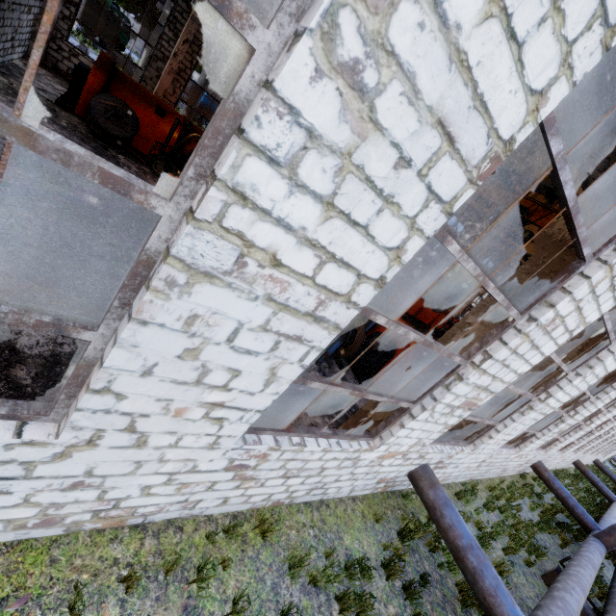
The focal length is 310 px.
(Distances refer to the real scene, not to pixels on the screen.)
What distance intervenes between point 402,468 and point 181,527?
460 centimetres

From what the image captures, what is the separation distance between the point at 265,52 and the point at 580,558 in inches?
562

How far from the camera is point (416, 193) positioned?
213 cm

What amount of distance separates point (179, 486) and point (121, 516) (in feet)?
2.43

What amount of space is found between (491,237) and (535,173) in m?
19.2

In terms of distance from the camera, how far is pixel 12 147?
759 centimetres

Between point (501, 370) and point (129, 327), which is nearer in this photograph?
point (129, 327)

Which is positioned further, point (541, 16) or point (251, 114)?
point (541, 16)

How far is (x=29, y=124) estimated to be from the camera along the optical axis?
4.51ft

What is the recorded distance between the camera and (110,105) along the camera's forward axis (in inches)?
435

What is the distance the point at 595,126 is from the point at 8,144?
11560 millimetres

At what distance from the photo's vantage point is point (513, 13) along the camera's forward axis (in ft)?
5.29

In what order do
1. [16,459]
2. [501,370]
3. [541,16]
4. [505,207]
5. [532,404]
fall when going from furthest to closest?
[505,207]
[532,404]
[501,370]
[16,459]
[541,16]

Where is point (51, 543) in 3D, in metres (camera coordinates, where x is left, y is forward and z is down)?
(2.73, 3.28, 2.50)

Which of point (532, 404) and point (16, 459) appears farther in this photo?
point (532, 404)

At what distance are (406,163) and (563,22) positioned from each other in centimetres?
109

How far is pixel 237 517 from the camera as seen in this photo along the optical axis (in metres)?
4.75

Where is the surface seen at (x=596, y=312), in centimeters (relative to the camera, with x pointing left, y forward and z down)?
(-451, 482, 7)

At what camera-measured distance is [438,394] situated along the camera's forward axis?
16.0 feet

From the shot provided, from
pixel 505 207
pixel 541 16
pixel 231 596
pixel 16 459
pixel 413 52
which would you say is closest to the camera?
pixel 413 52

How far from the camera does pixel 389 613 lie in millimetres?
5055

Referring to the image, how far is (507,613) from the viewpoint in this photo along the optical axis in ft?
17.5

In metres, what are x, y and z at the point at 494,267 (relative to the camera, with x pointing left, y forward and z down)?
(-21.54, 35.62, -4.73)
